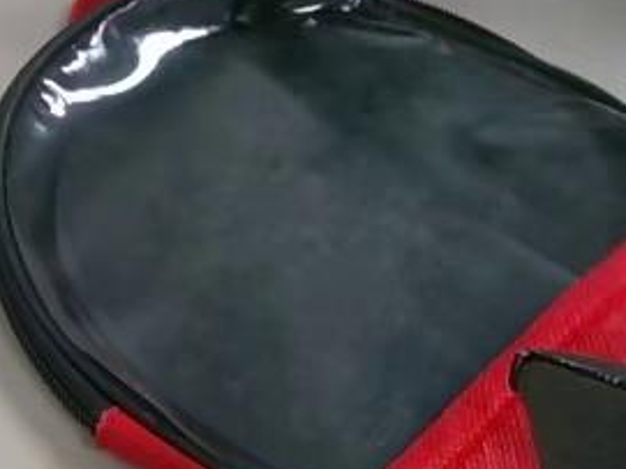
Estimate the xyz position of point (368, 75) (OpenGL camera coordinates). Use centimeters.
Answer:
(1.5, 4.6, -27.5)

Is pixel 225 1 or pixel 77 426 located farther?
pixel 225 1

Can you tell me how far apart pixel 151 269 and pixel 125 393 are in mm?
39

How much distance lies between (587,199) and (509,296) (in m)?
0.041

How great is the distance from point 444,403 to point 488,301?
0.036m

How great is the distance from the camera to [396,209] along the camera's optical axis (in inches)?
9.80

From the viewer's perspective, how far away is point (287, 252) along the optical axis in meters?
0.232

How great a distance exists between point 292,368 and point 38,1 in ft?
0.526

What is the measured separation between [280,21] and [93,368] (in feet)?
0.439

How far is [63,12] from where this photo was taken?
0.954 ft

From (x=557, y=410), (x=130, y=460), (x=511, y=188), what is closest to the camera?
(x=557, y=410)

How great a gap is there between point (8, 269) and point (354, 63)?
12.3 centimetres

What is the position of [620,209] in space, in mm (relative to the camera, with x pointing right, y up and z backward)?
(78, 6, -255)

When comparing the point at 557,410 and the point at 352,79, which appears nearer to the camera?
the point at 557,410

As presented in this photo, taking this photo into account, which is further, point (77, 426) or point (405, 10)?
point (405, 10)

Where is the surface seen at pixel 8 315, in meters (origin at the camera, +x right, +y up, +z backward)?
(-0.072, -0.019, -0.207)

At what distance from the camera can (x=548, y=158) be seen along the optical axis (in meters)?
0.264

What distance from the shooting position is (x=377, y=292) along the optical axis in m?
0.229

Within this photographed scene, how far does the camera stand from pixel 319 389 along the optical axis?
0.671ft

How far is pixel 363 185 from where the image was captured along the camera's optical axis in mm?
252

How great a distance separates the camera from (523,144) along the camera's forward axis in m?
0.266

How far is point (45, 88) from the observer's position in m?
0.244

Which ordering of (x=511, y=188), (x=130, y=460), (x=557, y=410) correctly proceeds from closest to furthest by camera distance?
1. (x=557, y=410)
2. (x=130, y=460)
3. (x=511, y=188)
